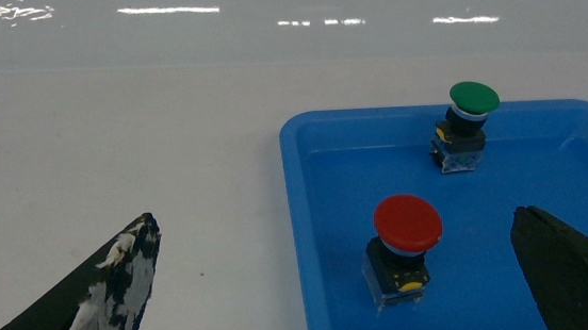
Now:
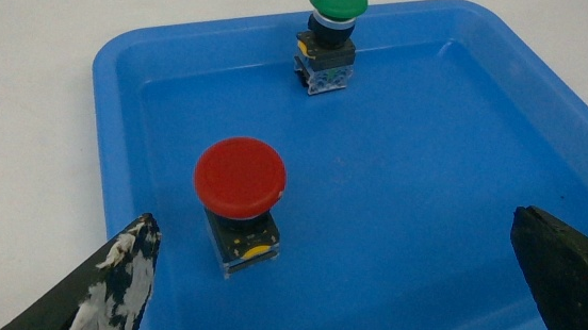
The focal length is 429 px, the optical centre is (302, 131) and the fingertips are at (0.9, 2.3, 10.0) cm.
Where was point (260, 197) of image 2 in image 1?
[424, 238]
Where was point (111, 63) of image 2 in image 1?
[292, 135]
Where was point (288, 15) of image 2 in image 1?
[423, 107]
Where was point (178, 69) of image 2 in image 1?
[338, 144]
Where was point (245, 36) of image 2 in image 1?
[390, 122]
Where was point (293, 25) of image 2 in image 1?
[428, 115]
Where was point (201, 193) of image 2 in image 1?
[380, 229]
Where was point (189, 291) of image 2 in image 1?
[349, 315]
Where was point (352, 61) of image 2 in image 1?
[481, 148]
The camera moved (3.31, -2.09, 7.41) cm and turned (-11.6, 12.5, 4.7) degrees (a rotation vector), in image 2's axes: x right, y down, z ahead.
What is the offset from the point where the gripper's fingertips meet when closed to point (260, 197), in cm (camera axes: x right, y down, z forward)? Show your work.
Match in image 1: (424, 238)
Lens distortion: small
Corrected for the turn = (424, 238) rotated by (11.6, -12.5, -4.7) degrees = (330, 141)
Shift in x = 330 - 260 = 70 px
Pixels from centre = 330 - 302 = 28 px
Depth = (focal length * move right - pixels from centre * move ahead) / shift = (429 * 3.31 - 28 * 7.41) / 70 = (1419.99 - 207.48) / 70 = 1212.51 / 70 = 17.3 cm
Right of the camera = (x - centre x) * depth / focal length = (260 - 302) * 17.3 / 429 = -1.7 cm
Down from the camera = (y - centre y) * depth / focal length = (197 - 131) * 17.3 / 429 = 2.7 cm
From the fingertips = (right, down, depth) - fingertips = (-1.7, 2.7, 17.3) - (0.9, 2.3, 10.0) = (-2.6, 0.4, 7.3) cm
Between the fingers? no
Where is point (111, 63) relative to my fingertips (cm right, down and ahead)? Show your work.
Match in image 1: (292, 135)
Lens distortion: small
Corrected for the turn = (292, 135) rotated by (11.6, -12.5, -4.7) degrees = (192, 50)
Shift in x = 192 - 111 = 81 px
Pixels from centre = 192 - 302 = -110 px
Depth = (focal length * move right - pixels from centre * move ahead) / shift = (429 * 3.31 - (-110) * 7.41) / 81 = (1419.99 - (-815.1)) / 81 = 2235.09 / 81 = 27.6 cm
Right of the camera = (x - centre x) * depth / focal length = (111 - 302) * 27.6 / 429 = -12.3 cm
Down from the camera = (y - centre y) * depth / focal length = (63 - 131) * 27.6 / 429 = -4.4 cm
From the fingertips = (right, down, depth) - fingertips = (-12.3, -4.4, 27.6) - (0.9, 2.3, 10.0) = (-13.2, -6.7, 17.6) cm
Between the fingers? no
